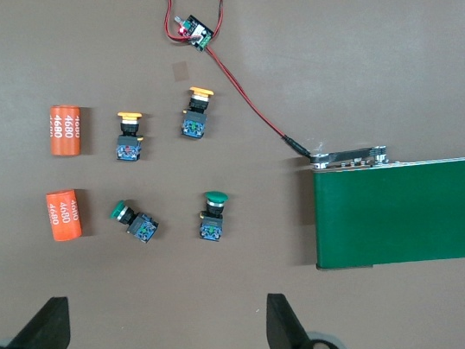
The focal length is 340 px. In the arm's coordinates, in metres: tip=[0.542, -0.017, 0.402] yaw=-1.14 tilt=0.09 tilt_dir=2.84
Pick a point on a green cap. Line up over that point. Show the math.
Green cap: at (120, 206)
Spot straight below the gripper: (200, 175)
Offset right in the image ≈ -0.133 m
Offset up in the image ≈ -0.049 m
Image right, in the arm's axes = (cos(yaw), sin(yaw)) = (cos(-1.14), sin(-1.14)) = (0.418, -0.909)
Image up, in the arm's axes = (-sin(yaw), cos(yaw)) = (0.909, 0.418)
Move = offset right · image right + offset up · image up = -0.133 · (0.418, -0.909) + (-0.049) · (0.909, 0.418) = (-0.100, 0.100) m
New position = tip + move = (0.542, -0.017) + (-0.100, 0.100) = (0.442, 0.083) m
Length of the move = √((-0.100)² + 0.100²) = 0.141 m
Already lined up (within 0.02 m)? 0.141 ≥ 0.02, so no
